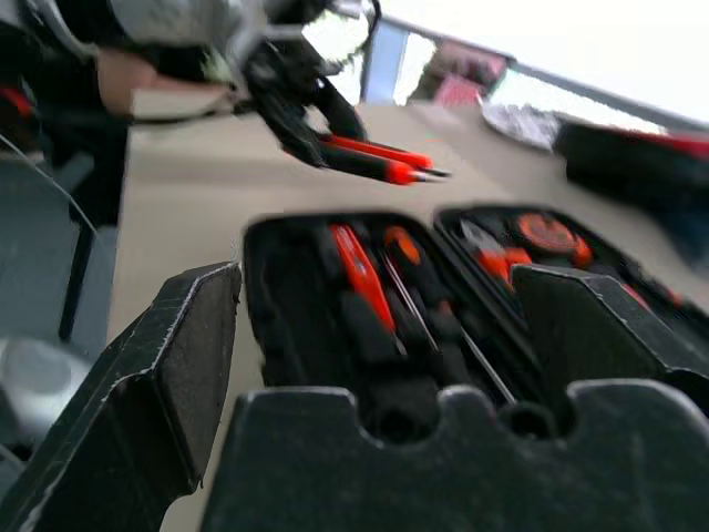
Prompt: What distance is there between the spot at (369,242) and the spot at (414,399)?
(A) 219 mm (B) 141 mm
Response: (B)

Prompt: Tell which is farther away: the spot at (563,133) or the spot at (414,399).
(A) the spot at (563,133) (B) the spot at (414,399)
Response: (A)

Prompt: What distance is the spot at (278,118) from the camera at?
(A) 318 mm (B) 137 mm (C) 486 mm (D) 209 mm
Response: (A)

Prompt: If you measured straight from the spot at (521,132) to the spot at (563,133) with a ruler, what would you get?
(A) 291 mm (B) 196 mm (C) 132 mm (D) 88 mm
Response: (C)

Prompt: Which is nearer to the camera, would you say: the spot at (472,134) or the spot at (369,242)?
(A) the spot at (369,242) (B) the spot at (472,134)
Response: (A)

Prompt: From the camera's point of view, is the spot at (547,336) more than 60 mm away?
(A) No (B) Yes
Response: (B)

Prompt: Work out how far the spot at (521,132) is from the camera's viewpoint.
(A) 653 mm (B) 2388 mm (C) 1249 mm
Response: (A)

